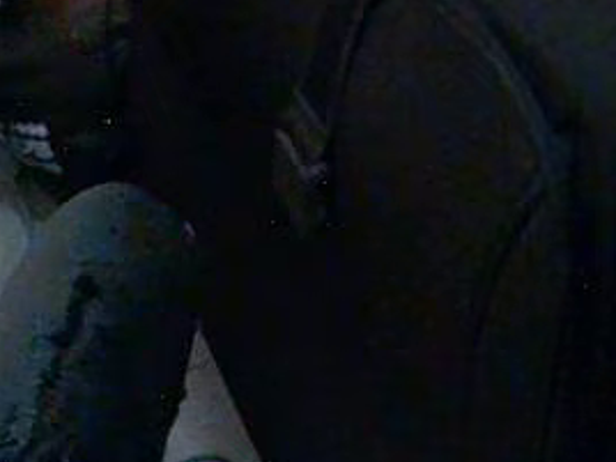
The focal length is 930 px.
How far off is point column 279, row 106 from whoever took this picture?
Around 537 mm.
How far off is point column 529, row 447 from whoever took this picture?
Around 398 mm.
How far off is point column 316, row 83 from whoever took this picture?
Around 471 mm.
How far off is point column 536, row 129 from whoever took this picture?
Around 333 mm.
